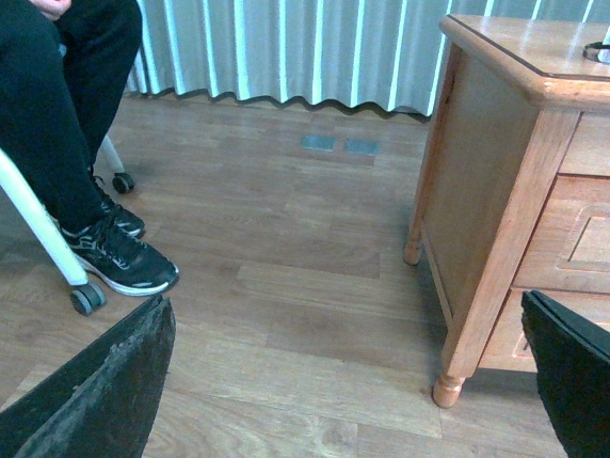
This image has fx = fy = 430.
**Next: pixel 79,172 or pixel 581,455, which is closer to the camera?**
pixel 581,455

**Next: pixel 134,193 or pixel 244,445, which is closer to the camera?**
pixel 244,445

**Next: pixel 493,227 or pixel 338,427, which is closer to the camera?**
pixel 493,227

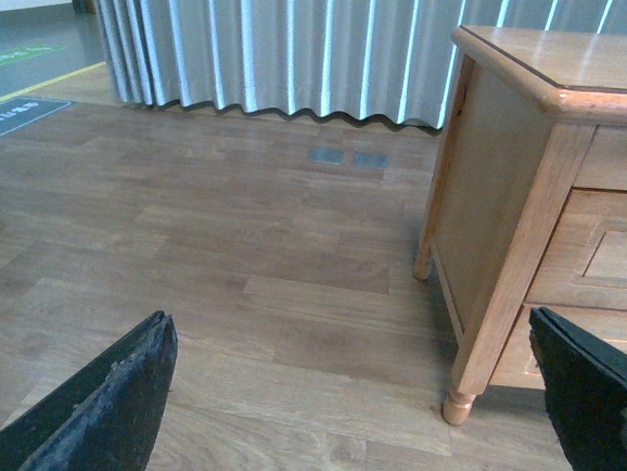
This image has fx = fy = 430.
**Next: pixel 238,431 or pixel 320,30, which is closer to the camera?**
pixel 238,431

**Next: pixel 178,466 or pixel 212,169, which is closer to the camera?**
pixel 178,466

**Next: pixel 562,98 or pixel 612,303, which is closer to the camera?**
pixel 562,98

